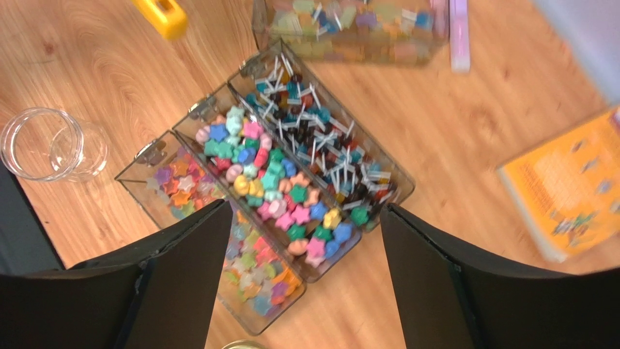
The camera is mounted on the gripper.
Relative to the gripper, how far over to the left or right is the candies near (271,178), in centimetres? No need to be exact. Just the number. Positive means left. 4
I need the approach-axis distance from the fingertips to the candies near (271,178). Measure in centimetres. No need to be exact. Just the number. 15
